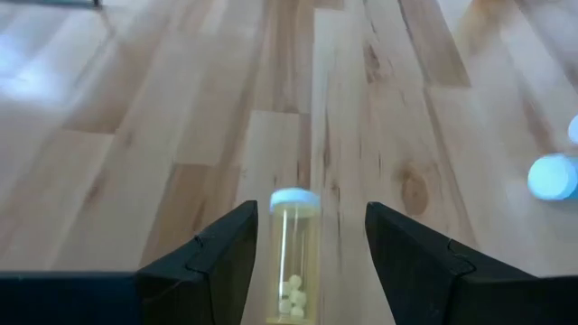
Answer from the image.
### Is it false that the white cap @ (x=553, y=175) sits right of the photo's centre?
no

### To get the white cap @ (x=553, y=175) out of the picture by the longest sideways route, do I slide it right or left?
left

